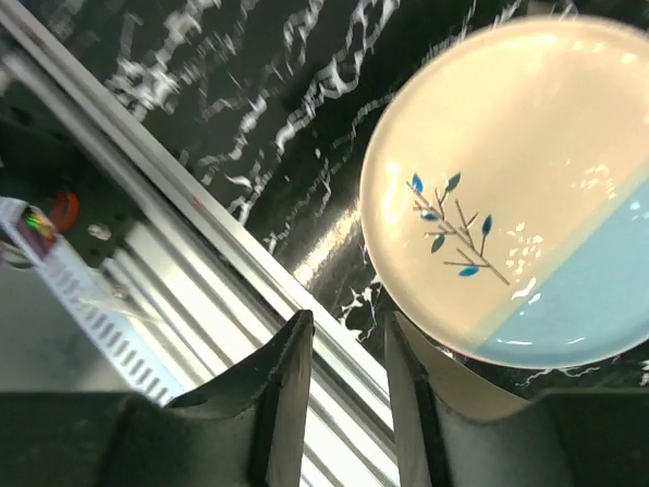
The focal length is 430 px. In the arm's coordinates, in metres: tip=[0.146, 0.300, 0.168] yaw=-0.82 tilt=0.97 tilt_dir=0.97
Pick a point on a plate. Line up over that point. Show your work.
Plate: at (528, 179)
Spot straight below the gripper: (415, 307)
Offset right in the image ≈ 0.072 m
Offset up in the image ≈ 0.079 m
Image right, in the arm's axes = (cos(yaw), sin(yaw)) = (cos(-0.82), sin(-0.82)) = (0.682, -0.731)
Image up, in the arm's axes = (-sin(yaw), cos(yaw)) = (0.731, 0.682)
Move = offset right × image right + offset up × image up = 0.072 × (0.682, -0.731) + 0.079 × (0.731, 0.682) = (0.107, 0.001) m
Goal = tip + move = (0.146, 0.300) + (0.107, 0.001) = (0.253, 0.301) m
Distance to move = √(0.107² + 0.001²) = 0.107 m
Lined up to begin with (within 0.02 m)? 0.107 ≥ 0.02, so no
